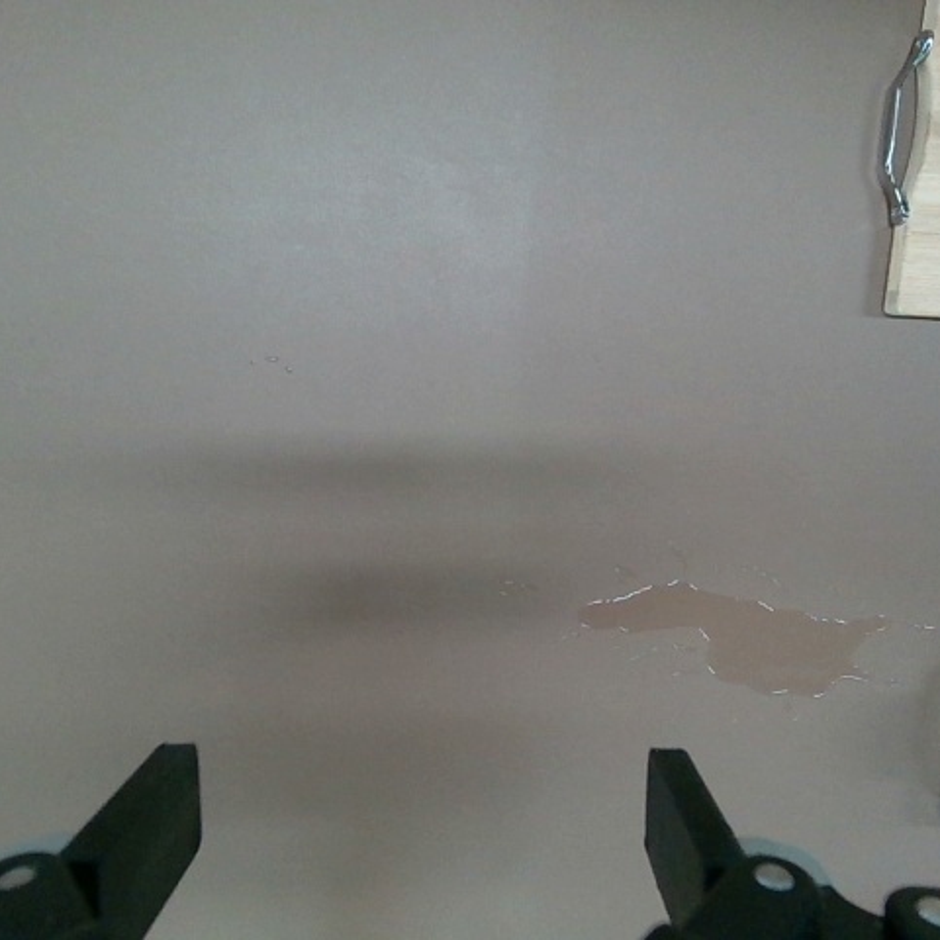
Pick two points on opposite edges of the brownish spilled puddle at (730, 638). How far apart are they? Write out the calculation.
Actual size ≈ 6.4 cm
Opposite edges: (723, 678), (738, 597)
Size in the image = √((738 − 723)² + (678 − 597)²) = 82 px
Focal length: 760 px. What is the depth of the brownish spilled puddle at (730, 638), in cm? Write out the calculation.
Depth = focal length × actual size ÷ size in the image = 760 × 6.4 ÷ 82 = 59.3 cm
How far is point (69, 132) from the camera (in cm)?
45.9
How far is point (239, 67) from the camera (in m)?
0.459
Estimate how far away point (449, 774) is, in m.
0.571
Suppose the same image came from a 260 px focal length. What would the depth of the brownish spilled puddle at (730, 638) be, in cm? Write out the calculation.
Depth = focal length × actual size ÷ size in the image = 260 × 6.4 ÷ 82 = 20.3 cm
